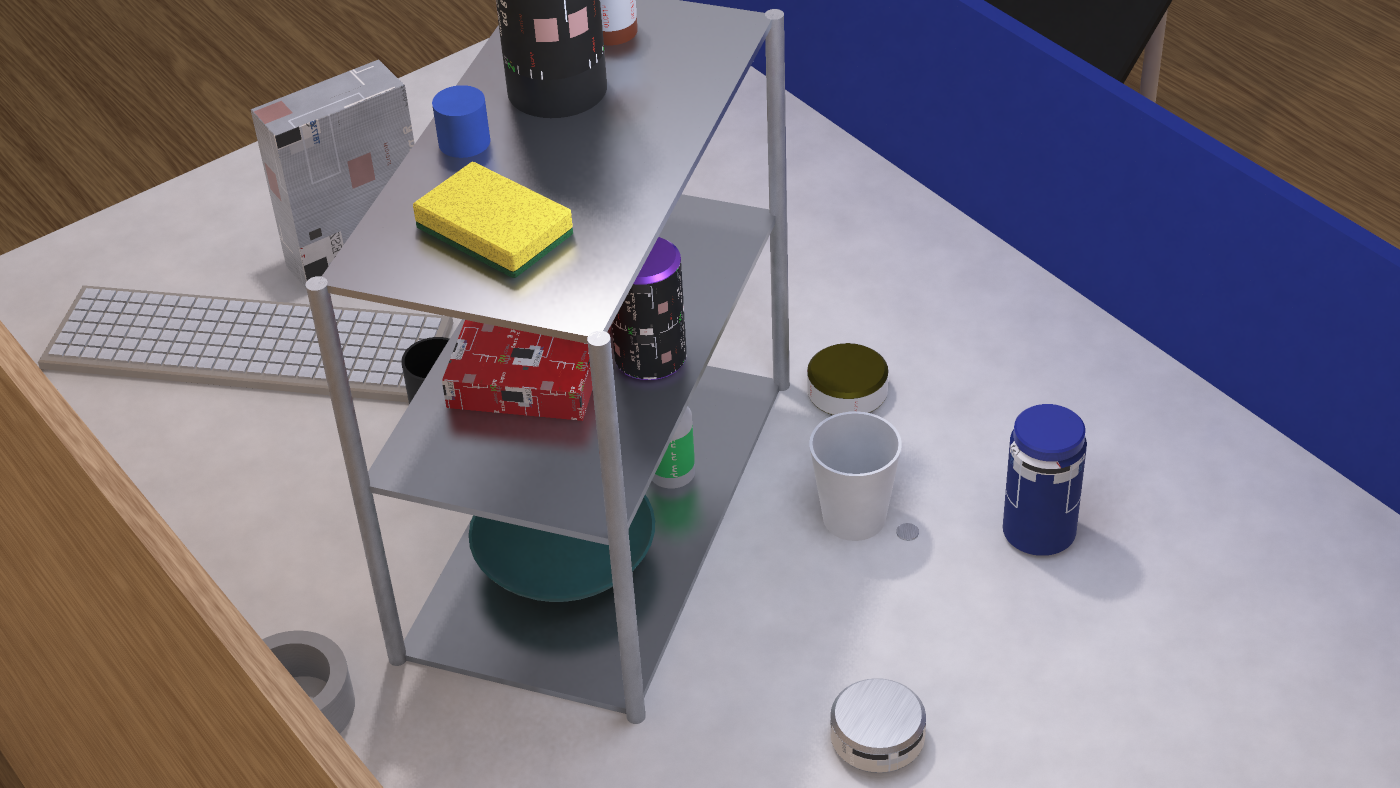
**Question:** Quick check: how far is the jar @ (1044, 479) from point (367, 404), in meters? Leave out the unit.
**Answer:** 0.73

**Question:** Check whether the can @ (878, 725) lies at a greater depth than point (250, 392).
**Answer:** no

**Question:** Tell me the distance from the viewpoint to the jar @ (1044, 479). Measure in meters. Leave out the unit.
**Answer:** 1.97

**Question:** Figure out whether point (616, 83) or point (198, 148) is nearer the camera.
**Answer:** point (616, 83)

